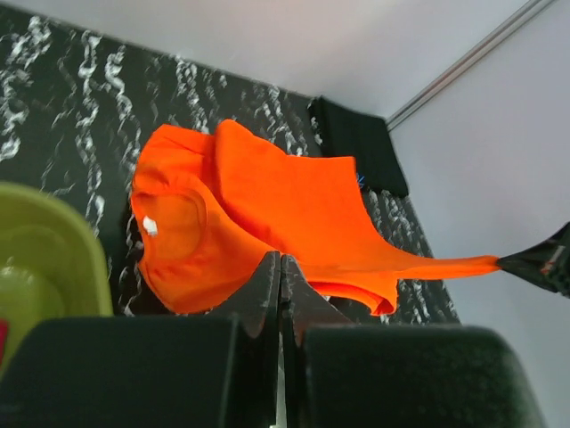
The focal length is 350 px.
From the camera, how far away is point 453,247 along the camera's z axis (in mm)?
916

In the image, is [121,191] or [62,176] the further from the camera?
[121,191]

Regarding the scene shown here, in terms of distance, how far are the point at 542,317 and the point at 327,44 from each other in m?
0.76

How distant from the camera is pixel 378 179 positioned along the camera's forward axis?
866mm

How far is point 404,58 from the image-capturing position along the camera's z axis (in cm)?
84.0

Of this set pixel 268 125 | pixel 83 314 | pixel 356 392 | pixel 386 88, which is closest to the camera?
pixel 356 392

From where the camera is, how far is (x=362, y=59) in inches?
31.84

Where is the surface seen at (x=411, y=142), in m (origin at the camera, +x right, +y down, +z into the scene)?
(0.369, -0.222, 1.025)

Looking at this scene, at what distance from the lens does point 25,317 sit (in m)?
0.35

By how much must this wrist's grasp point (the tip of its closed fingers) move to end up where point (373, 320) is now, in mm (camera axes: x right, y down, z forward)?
(169, 178, 514)

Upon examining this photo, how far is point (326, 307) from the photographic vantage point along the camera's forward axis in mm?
90

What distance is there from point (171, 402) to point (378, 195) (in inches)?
34.17

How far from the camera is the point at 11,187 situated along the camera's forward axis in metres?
0.27

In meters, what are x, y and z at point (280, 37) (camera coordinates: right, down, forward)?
(-0.013, -0.364, 0.700)

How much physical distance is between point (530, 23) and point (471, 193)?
0.40 meters

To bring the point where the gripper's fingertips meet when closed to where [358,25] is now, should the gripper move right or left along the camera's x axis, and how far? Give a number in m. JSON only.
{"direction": "right", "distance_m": 0.152}

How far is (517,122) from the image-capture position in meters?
0.80

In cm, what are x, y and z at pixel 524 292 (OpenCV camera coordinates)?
(53.7, 17.1, 77.6)

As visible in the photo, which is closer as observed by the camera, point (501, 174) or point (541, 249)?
point (541, 249)

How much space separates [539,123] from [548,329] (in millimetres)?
452

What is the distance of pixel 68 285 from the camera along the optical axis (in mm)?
345

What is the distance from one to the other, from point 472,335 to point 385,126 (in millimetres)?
1053

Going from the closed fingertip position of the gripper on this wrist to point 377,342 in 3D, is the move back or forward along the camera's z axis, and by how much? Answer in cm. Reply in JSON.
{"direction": "back", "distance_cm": 11.7}

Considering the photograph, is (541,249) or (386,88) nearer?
(541,249)

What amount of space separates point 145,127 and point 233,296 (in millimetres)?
548

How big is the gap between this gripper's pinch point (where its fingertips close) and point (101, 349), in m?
0.12

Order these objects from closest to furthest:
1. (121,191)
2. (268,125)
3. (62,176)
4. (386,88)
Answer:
1. (62,176)
2. (121,191)
3. (268,125)
4. (386,88)
